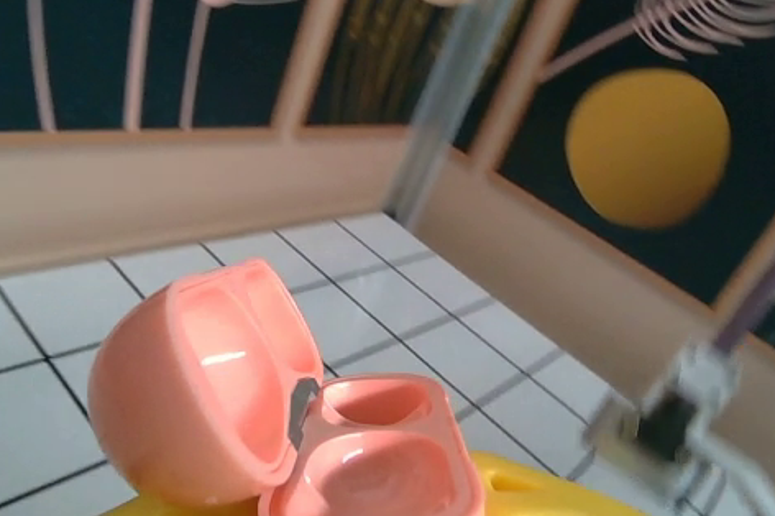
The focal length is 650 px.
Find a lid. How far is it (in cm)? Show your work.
Position in the image: (206, 378)
Edges: (163, 290), (251, 496)
Apparent size = √((251 − 163)² + (496 − 290)²) = 224 px
Physical size ≈ 2.3 cm
Distance from the camera = focal length × physical size ÷ apparent size = 650 × 2.3 ÷ 224 = 6.7 cm
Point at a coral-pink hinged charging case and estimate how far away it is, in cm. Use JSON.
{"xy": [214, 411], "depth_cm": 6.2}
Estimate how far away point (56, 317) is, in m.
0.50
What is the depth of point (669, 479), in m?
0.22
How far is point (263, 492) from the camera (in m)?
0.07
